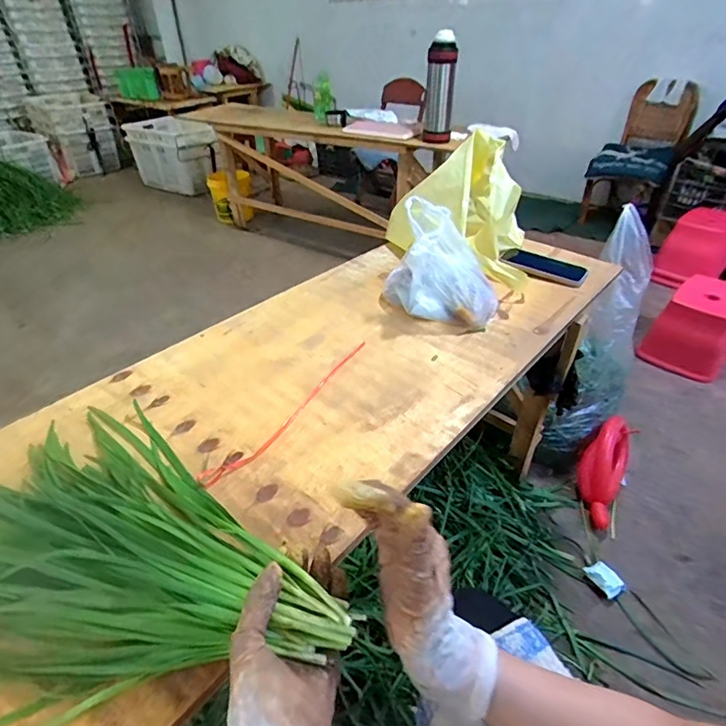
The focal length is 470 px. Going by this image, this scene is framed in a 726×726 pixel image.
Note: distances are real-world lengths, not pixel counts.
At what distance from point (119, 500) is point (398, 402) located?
1.143ft

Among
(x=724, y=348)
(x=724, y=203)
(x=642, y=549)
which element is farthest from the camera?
(x=724, y=203)

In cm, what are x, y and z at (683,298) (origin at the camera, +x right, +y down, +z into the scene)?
(105.8, -21.3, 153.9)

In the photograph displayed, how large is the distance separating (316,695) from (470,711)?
0.109 m

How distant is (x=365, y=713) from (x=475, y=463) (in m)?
0.608

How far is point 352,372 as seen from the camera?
2.239ft

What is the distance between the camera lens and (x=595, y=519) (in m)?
1.167

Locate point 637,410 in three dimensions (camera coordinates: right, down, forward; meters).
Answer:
(0.835, 0.145, 1.418)

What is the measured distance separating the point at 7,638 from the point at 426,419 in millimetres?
467

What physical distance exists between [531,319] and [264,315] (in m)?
0.463

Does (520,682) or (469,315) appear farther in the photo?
(469,315)

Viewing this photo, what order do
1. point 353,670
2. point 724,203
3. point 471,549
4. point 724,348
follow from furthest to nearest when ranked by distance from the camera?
point 724,203 > point 724,348 > point 471,549 > point 353,670

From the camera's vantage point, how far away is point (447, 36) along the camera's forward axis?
1.740 m

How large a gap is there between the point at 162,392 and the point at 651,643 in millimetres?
1054

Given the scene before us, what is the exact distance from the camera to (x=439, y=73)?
182.5cm

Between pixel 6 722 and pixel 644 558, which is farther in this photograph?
pixel 644 558

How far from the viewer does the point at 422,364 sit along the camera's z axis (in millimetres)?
706

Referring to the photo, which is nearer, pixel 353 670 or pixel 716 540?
pixel 353 670

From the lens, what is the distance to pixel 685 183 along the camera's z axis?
216.4 cm

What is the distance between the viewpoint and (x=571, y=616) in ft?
3.228

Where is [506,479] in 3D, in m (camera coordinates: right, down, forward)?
(0.380, 0.308, 1.236)

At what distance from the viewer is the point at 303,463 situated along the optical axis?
0.550m

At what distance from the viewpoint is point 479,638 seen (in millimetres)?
355
